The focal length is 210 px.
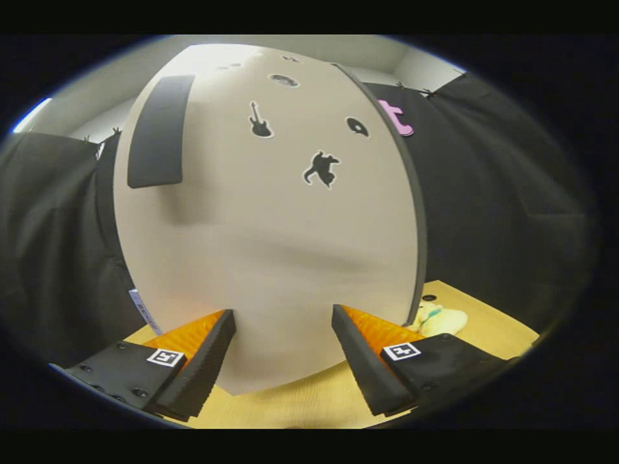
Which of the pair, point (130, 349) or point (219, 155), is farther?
point (219, 155)

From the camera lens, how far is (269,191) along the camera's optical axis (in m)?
0.16

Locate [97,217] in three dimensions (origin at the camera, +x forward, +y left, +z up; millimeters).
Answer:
(710, 1140, 113)

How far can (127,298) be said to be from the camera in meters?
0.78

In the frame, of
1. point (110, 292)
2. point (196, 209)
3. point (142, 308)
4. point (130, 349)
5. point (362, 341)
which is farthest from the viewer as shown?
point (110, 292)

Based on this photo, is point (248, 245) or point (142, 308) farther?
point (142, 308)

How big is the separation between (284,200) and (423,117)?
1105 millimetres

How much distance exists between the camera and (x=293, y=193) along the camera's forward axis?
0.17 meters

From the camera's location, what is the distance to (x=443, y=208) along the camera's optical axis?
0.85 metres

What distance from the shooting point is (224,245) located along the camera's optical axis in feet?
0.47

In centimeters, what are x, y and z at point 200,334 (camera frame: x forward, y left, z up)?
(9.8, 6.2, -6.9)

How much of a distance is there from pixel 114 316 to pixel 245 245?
4.276ft

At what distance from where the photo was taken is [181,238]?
12.9 centimetres

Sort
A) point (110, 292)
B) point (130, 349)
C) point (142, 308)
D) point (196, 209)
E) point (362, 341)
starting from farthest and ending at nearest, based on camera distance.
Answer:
point (110, 292) > point (142, 308) > point (196, 209) > point (362, 341) > point (130, 349)

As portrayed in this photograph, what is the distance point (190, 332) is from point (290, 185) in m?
0.14

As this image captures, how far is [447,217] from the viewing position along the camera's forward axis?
84.7 cm

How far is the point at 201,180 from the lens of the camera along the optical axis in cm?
13.4

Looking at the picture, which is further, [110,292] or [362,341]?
[110,292]

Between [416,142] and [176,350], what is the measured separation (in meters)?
1.11

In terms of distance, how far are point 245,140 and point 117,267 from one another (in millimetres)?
1187

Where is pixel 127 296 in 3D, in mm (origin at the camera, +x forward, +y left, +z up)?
(781, 980, -401)

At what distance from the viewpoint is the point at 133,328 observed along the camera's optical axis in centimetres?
76.5

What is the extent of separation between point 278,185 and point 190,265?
9.8 centimetres
